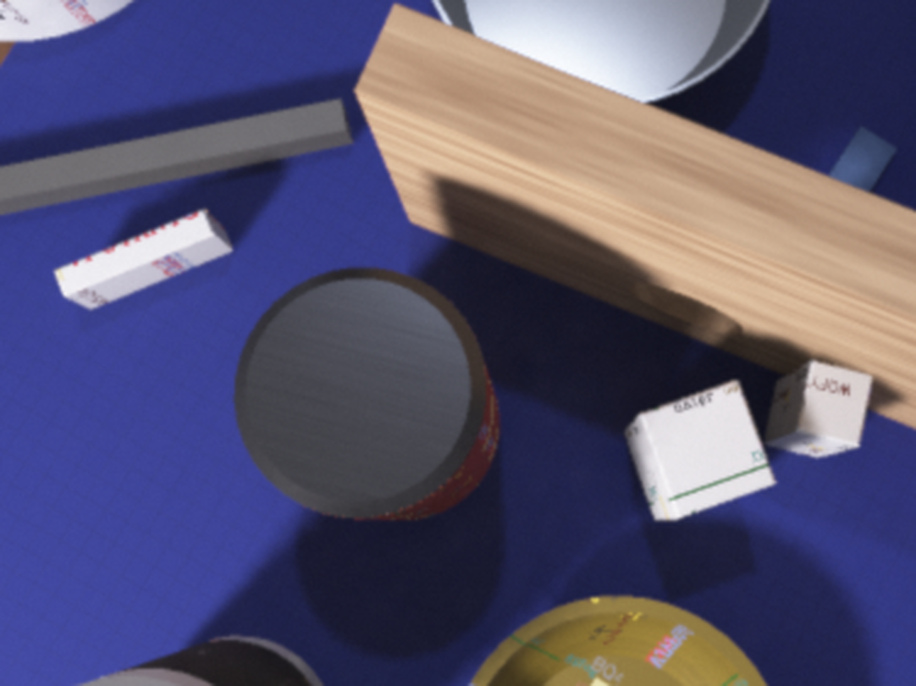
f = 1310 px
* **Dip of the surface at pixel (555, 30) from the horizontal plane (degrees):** 0
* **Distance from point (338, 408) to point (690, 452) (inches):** 4.2
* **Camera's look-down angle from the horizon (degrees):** 81
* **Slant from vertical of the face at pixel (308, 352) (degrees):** 90
